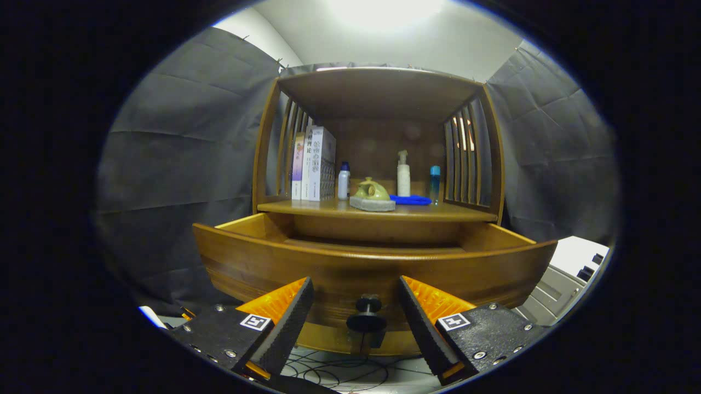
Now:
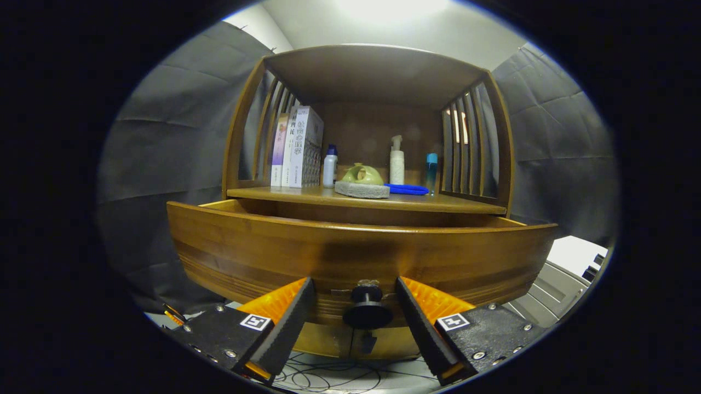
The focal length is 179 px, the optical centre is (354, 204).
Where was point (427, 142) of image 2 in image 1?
[431, 154]
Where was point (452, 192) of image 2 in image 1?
[454, 200]
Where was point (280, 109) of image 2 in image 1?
[296, 128]
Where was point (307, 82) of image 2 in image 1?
[319, 102]
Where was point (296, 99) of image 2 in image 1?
[308, 117]
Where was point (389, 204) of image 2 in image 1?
[395, 216]
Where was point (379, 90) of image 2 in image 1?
[384, 107]
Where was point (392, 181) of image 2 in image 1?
[399, 193]
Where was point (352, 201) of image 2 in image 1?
[364, 214]
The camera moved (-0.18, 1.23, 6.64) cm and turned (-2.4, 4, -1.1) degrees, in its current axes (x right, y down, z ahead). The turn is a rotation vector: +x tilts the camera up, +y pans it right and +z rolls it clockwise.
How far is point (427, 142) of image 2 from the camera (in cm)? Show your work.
Same point in image 1: (431, 154)
Lens distortion: too large to triangulate
Estimated depth ≈ 58.2 cm
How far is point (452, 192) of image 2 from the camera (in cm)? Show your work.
Same point in image 1: (454, 200)
Lens distortion: too large to triangulate
Estimated depth ≈ 48.5 cm
